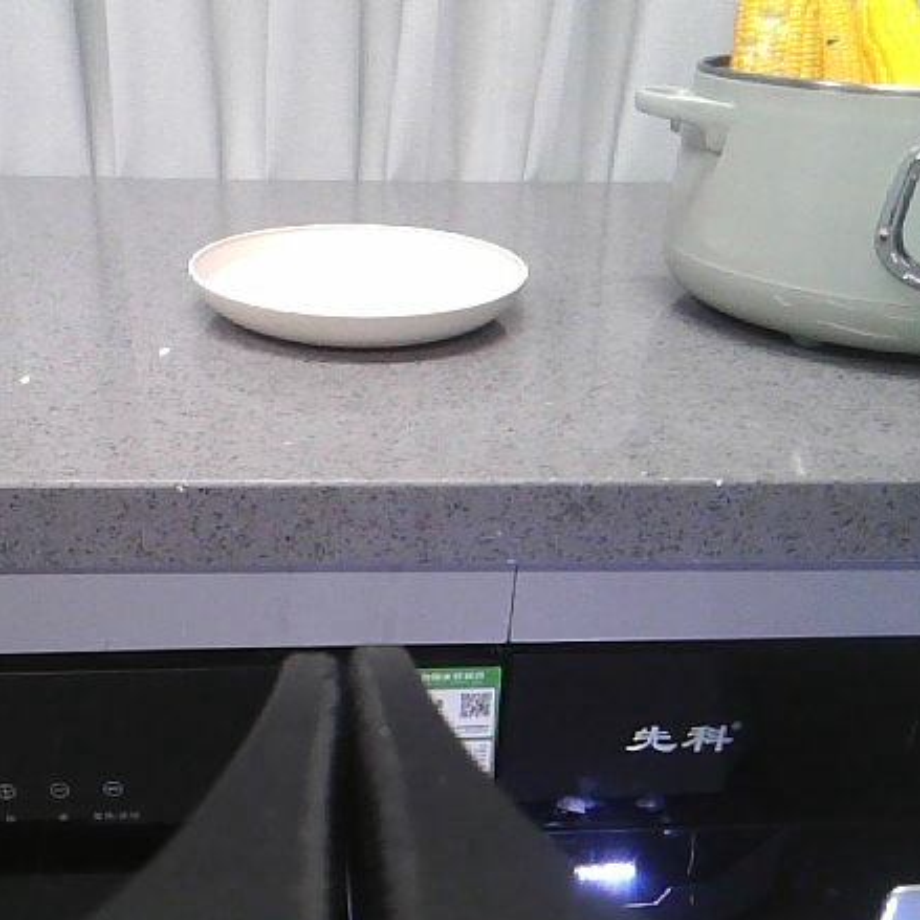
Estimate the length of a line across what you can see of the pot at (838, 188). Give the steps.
Actual size ≈ 12.3 cm
Edge pixels: (824, 340), (848, 84)
Apparent size = √((848 - 824)² + (340 - 84)²) = 257 px
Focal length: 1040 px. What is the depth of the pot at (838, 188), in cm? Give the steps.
Depth = focal length × actual size / apparent size = 1040 × 12.3 / 257 = 49.8 cm
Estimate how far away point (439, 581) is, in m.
0.445
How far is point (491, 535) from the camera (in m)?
0.426
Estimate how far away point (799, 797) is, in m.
0.511
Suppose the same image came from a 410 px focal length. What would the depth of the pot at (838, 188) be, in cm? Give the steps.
Depth = focal length × actual size / apparent size = 410 × 12.3 / 257 = 19.6 cm
